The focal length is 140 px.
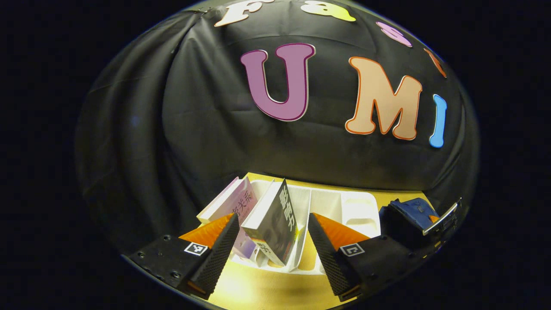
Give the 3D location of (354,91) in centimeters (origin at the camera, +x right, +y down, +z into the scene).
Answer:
(24.1, -23.4, 32.4)

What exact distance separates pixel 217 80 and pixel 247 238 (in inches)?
22.84

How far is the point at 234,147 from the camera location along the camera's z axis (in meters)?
0.593

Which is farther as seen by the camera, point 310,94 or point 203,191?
point 203,191

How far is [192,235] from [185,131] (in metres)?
0.523

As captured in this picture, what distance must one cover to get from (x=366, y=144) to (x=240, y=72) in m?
0.547

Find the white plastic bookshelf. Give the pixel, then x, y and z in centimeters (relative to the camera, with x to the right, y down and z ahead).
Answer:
[357, 211], at (19.6, 14.4, 26.8)

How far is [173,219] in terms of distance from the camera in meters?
0.504

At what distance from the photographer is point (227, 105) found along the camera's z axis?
1.549 ft

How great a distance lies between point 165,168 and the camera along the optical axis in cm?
47.1

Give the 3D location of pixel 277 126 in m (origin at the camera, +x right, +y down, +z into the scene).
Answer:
(0.006, -0.133, 0.489)

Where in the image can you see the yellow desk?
[258,288]

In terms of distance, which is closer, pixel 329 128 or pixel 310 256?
pixel 310 256

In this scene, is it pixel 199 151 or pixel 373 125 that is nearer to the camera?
pixel 373 125

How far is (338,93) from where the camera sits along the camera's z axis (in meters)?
0.348

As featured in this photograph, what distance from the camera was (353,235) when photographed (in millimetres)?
84

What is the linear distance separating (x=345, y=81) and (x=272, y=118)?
289 mm

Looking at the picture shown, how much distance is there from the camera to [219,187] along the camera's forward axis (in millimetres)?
658

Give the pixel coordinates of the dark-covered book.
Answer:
[277,224]

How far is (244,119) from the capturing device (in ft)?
1.652
